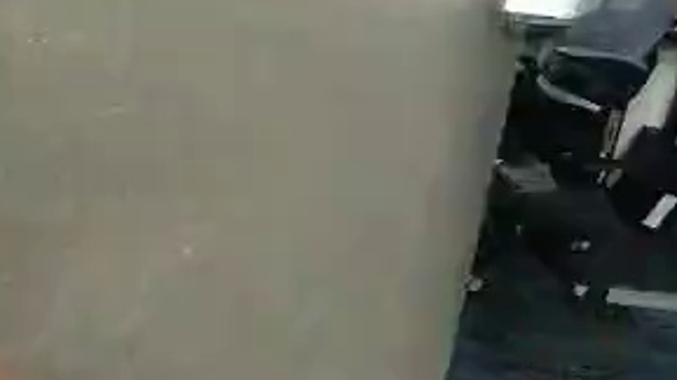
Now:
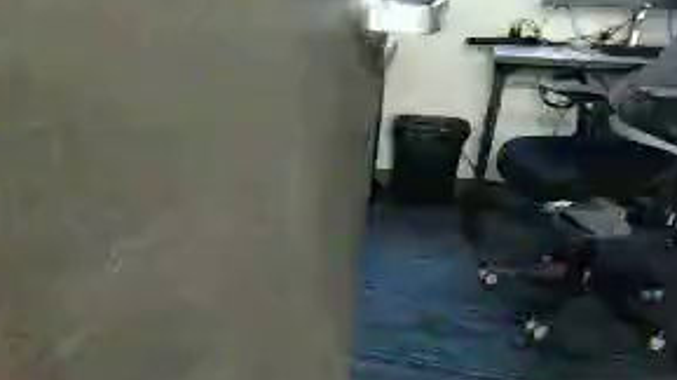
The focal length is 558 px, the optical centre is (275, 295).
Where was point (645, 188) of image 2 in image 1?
[565, 145]
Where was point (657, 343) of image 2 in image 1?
[580, 290]
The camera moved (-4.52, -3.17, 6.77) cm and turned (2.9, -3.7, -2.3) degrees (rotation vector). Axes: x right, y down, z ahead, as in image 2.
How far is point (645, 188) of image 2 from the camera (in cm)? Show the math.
Same point in image 1: (565, 145)
Lens distortion: small
Without the rotation = (565, 145) rotated by (-2.9, 3.7, 2.3) degrees = (614, 183)
Shift in x = 614 - 645 = -31 px
Pixels from centre = 614 - 275 = 339 px
Depth = (focal length * move right - pixels from centre * move ahead) / shift = (558 * (-4.52) - 339 * 6.77) / (-31) = (-2522.16 - 2295.03) / (-31) = -4817.19 / (-31) = 155.4 cm
